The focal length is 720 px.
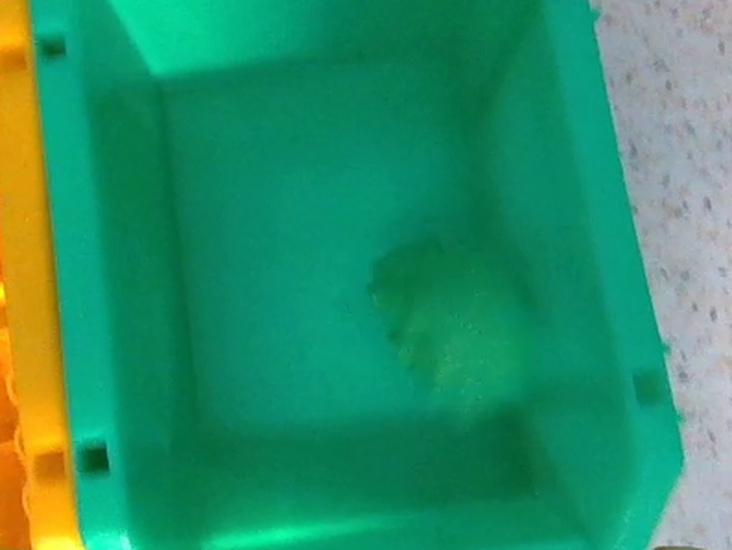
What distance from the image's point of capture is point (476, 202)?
0.226 meters

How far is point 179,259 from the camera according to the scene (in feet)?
0.729

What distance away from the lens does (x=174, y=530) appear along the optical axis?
0.558 ft

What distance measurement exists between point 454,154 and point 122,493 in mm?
143

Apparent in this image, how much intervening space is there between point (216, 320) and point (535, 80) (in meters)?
0.114

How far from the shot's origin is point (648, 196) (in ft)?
0.765

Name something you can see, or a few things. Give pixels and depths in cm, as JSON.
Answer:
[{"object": "blurry green blob", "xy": [447, 322], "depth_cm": 21.0}, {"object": "green open-topped plastic bin", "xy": [594, 202], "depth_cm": 15.3}]

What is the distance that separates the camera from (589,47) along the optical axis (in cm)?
15.9

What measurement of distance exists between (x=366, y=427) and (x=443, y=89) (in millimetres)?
108

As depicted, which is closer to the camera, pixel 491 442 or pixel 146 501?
pixel 146 501

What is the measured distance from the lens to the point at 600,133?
0.156m

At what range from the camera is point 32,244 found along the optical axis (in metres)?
0.150

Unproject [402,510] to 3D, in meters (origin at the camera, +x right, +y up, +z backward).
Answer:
(0.011, -0.070, -0.212)

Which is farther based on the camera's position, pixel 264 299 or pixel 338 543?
pixel 264 299

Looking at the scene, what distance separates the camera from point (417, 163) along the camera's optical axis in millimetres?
229

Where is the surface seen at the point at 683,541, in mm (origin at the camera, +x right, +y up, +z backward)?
(95, -80, -215)

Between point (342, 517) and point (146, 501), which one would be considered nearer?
point (146, 501)

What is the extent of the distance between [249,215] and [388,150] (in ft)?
0.157
